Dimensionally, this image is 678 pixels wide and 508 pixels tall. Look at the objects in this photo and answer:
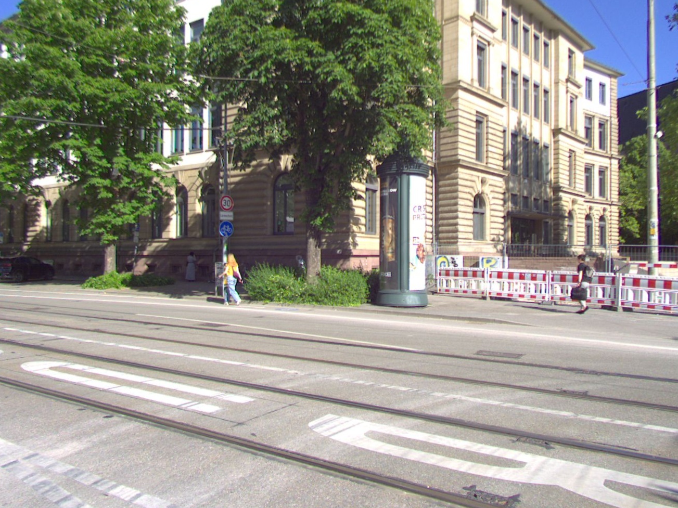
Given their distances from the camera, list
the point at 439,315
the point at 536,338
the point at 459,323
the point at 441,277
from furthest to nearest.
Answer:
the point at 441,277 > the point at 439,315 > the point at 459,323 > the point at 536,338

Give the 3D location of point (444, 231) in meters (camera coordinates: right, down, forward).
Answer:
(6.18, -1.32, 30.36)

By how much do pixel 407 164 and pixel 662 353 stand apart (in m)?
9.03

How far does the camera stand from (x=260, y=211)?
2610cm

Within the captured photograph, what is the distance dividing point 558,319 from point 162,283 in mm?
18974

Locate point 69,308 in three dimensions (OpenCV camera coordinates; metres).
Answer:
(-8.23, 1.62, 15.97)

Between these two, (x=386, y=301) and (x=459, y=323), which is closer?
(x=459, y=323)

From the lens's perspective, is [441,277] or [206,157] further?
[206,157]

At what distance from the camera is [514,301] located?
1830cm

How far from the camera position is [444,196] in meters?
30.4

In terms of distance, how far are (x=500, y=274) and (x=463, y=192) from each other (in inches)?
498

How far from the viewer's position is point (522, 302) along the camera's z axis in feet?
60.8

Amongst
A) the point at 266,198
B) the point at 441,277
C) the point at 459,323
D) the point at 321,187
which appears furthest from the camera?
the point at 266,198

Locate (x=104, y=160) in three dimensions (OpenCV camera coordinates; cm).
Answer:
(-1103, -427, 2441)

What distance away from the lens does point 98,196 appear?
22.8 metres

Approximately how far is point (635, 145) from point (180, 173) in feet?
214

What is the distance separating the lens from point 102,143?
74.3 feet

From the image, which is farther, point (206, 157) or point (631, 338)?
point (206, 157)

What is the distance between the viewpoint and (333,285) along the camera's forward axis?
1648 cm

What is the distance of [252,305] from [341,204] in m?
4.54

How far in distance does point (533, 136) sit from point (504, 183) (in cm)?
626

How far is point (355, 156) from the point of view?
16.2m

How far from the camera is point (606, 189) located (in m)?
50.1
